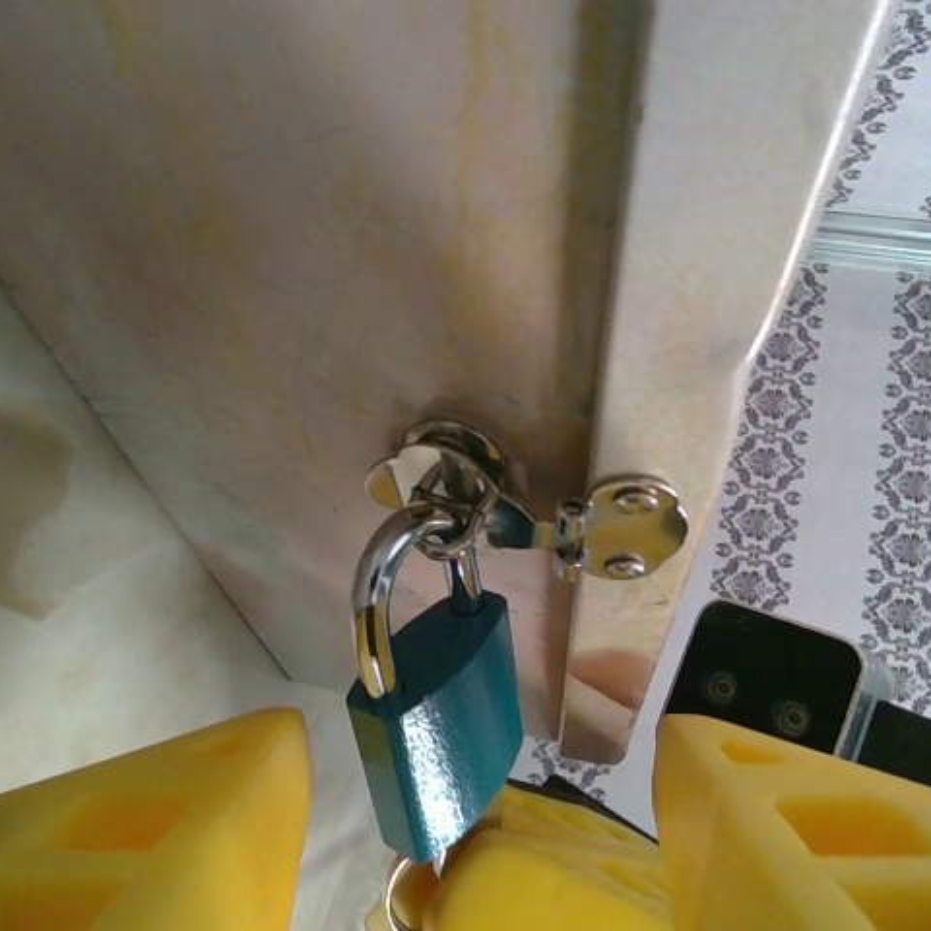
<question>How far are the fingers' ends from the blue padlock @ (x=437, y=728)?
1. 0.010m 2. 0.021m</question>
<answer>1</answer>
